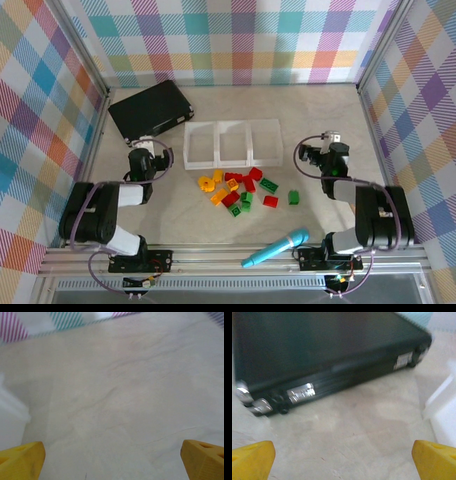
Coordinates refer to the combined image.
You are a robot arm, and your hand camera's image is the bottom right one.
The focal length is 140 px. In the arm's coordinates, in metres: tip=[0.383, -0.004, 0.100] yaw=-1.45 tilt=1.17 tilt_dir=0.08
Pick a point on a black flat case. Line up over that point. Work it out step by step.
Black flat case: at (319, 354)
Going straight down, the gripper lands at: (337, 474)
Error right in the image ~ -0.028 m
Error up in the image ~ 0.121 m
Image right, in the arm's axes = (cos(yaw), sin(yaw)) = (cos(-1.45), sin(-1.45)) = (0.121, -0.993)
Image up, in the arm's axes = (-sin(yaw), cos(yaw)) = (0.993, 0.121)
Move = error right * image right + error up * image up = -0.028 * (0.121, -0.993) + 0.121 * (0.993, 0.121) = (0.117, 0.042) m
Goal = tip + move = (0.383, -0.004) + (0.117, 0.042) = (0.500, 0.038) m
Distance to move = sqrt(0.117**2 + 0.042**2) = 0.124 m
Lined up before the move (within 0.02 m)? 0.124 >= 0.02, so no
